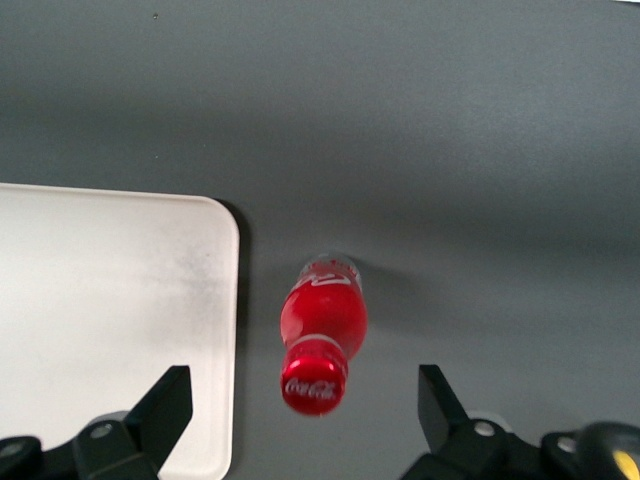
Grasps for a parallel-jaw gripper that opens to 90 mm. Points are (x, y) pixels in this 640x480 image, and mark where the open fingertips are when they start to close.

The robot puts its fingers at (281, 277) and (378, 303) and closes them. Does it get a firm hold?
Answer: No

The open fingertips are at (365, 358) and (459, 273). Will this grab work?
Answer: No

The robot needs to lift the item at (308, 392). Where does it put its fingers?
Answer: [[265, 348], [367, 359]]

